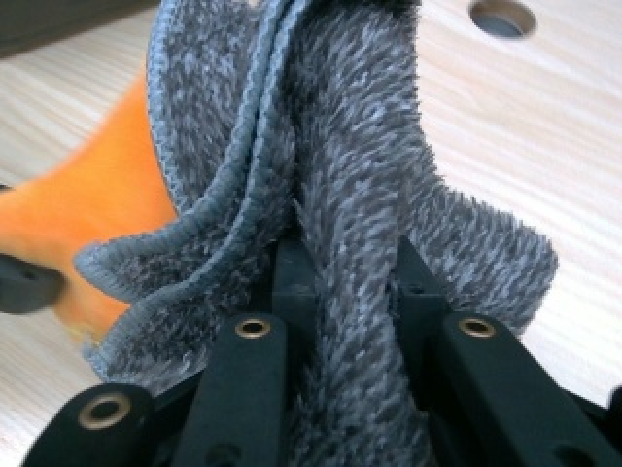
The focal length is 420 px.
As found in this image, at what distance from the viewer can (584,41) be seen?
30.9 centimetres

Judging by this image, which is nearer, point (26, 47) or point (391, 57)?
point (391, 57)

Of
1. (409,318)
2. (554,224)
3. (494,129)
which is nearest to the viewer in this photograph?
(409,318)

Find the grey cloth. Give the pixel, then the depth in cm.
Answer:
[348, 195], 8.4 cm

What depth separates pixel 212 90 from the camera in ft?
0.302

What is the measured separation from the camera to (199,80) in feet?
0.300

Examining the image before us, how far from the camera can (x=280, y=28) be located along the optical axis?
0.086 meters

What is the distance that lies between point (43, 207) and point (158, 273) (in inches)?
1.28

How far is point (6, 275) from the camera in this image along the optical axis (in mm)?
99

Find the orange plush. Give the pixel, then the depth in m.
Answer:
(88, 207), 0.097 m

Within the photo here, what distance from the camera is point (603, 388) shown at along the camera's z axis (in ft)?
0.642

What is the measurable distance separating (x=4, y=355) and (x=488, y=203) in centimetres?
25.4

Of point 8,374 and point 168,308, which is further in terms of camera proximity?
point 8,374

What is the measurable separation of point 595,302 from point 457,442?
194mm

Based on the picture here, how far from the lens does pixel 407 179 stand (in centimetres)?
9.0

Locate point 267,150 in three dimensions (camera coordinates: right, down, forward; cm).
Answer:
(-0.9, -1.7, 8.5)

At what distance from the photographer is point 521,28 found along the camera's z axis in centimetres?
31.9

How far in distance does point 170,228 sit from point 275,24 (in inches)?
1.89

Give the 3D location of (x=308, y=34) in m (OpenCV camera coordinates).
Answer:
(-0.001, -0.043, 0.091)
